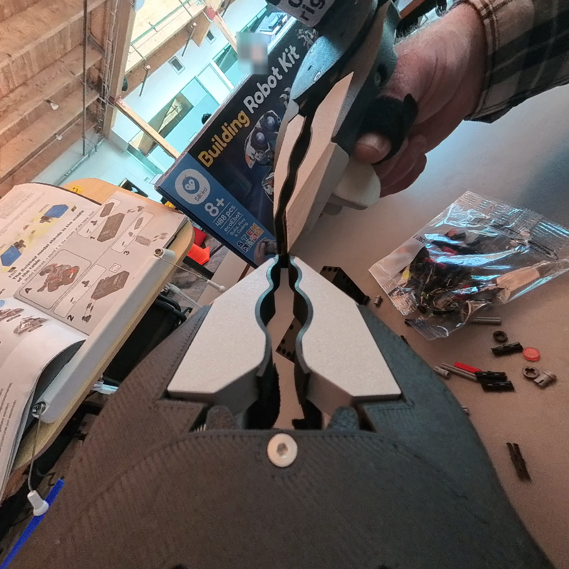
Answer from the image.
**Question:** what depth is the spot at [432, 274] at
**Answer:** 8.4 in

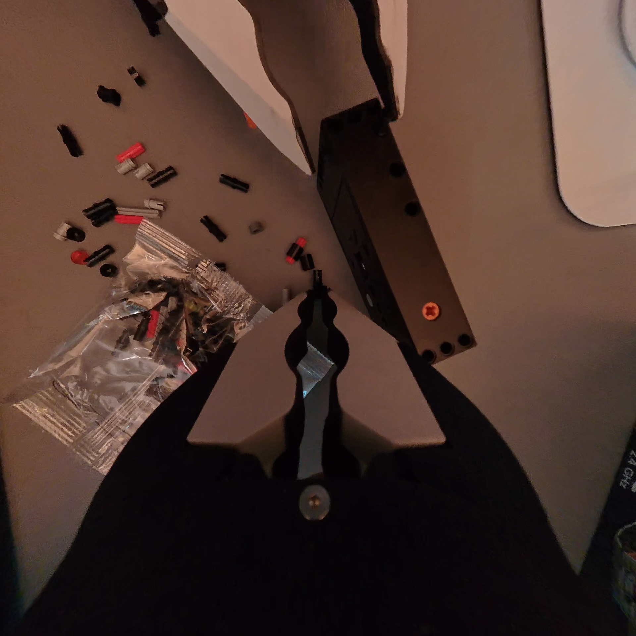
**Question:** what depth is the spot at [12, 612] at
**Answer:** 6.1 in

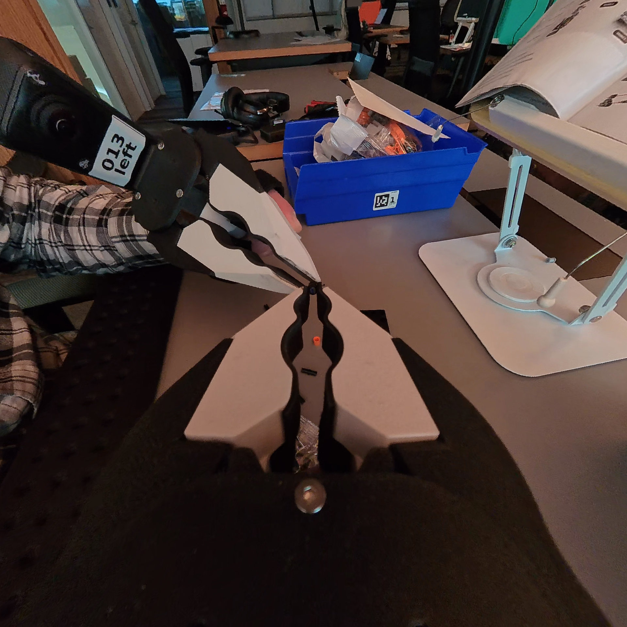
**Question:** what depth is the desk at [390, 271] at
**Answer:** 14.6 in

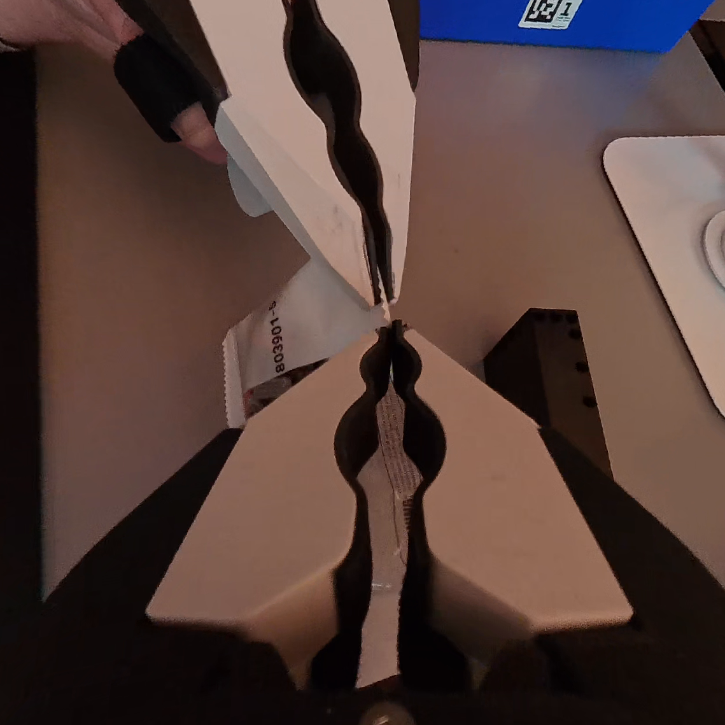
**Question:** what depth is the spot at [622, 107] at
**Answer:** 15.2 in

